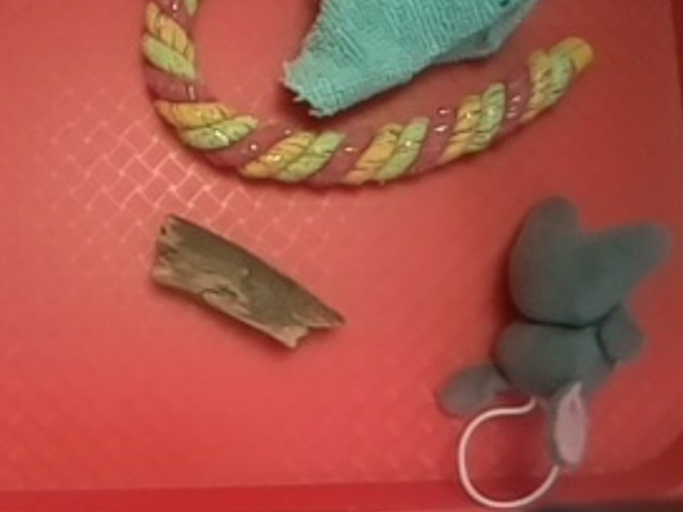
Question: What is the depth value of pixel [593, 86]?
Answer: 0.321 m from the camera.

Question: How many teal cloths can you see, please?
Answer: One

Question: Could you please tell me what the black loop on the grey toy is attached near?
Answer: The loop on the grey toy is white, not black, and it is attached near the toy's lower end.

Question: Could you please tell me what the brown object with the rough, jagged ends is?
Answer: A piece of wood

